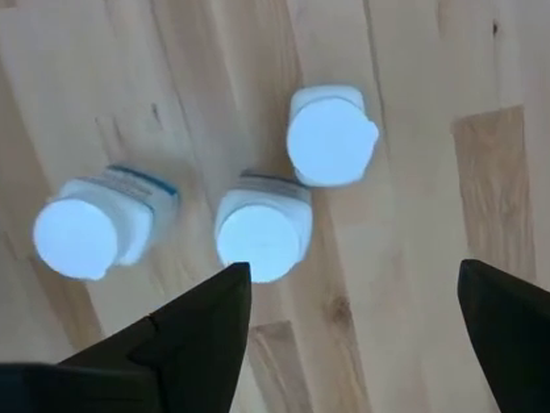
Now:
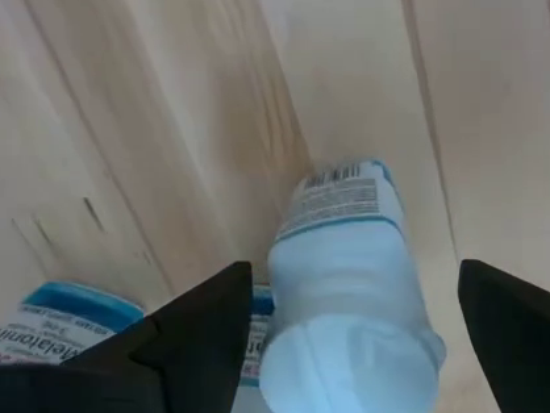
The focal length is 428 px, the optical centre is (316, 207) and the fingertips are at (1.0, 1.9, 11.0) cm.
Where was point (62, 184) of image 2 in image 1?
[139, 92]
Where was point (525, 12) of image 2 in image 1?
[425, 13]
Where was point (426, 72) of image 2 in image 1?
[374, 37]
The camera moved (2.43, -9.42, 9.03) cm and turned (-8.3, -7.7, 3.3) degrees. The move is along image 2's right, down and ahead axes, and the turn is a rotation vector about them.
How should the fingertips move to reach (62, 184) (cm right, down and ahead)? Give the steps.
Match in image 1: (139, 92)
Lens distortion: small
With the camera's turn undone = (139, 92) rotated by (8.3, 7.7, -3.3) degrees = (189, 39)
Parallax in y = 39 - 184 = -145 px
Pixels from centre = 39 - 207 = -168 px
Depth = (focal length * move down - pixels from centre * move ahead) / parallax = (428 * (-9.42) - (-168) * 9.03) / (-145) = (-4031.76 - (-1517.04)) / (-145) = -2514.72 / (-145) = 17.3 cm
Right of the camera = (x - centre x) * depth / focal length = (62 - 316) * 17.3 / 428 = -10.3 cm
Down from the camera = (y - centre y) * depth / focal length = (184 - 207) * 17.3 / 428 = -0.9 cm
From the fingertips = (right, down, depth) - fingertips = (-10.3, -0.9, 17.3) - (1.0, 1.9, 11.0) = (-11.3, -2.8, 6.3) cm
Between the fingers? no
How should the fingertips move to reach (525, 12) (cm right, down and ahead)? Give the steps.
Match in image 1: (425, 13)
Lens distortion: small
With the camera's turn undone = (425, 13) rotated by (8.3, 7.7, -3.3) degrees = (486, -88)
Parallax in y = -88 - 12 = -100 px
Pixels from centre = -88 - 207 = -295 px
Depth = (focal length * move down - pixels from centre * move ahead) / parallax = (428 * (-9.42) - (-295) * 9.03) / (-100) = (-4031.76 - (-2663.85)) / (-100) = -1367.91 / (-100) = 13.7 cm
Right of the camera = (x - centre x) * depth / focal length = (525 - 316) * 13.7 / 428 = 6.7 cm
Down from the camera = (y - centre y) * depth / focal length = (12 - 207) * 13.7 / 428 = -6.2 cm
From the fingertips = (right, down, depth) - fingertips = (6.7, -6.2, 13.7) - (1.0, 1.9, 11.0) = (5.7, -8.1, 2.7) cm
Between the fingers? no
